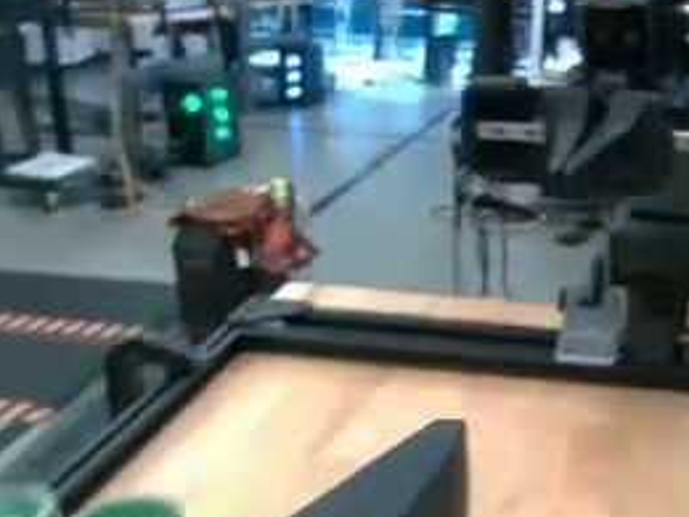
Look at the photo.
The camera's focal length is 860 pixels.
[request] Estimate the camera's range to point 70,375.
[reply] Its depth is about 276.8 centimeters.
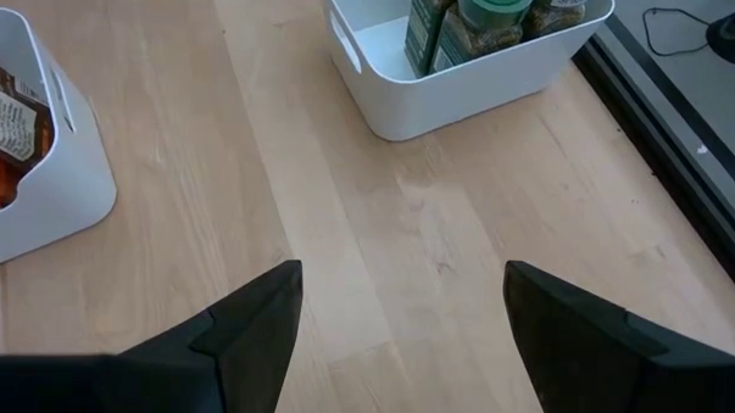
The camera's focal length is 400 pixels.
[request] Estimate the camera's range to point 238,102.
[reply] Its depth is about 33.3 centimeters.
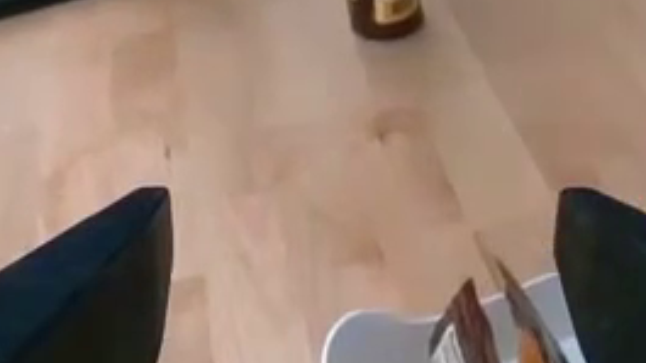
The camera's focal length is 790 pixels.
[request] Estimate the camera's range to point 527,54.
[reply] Its depth is about 48.4 centimeters.
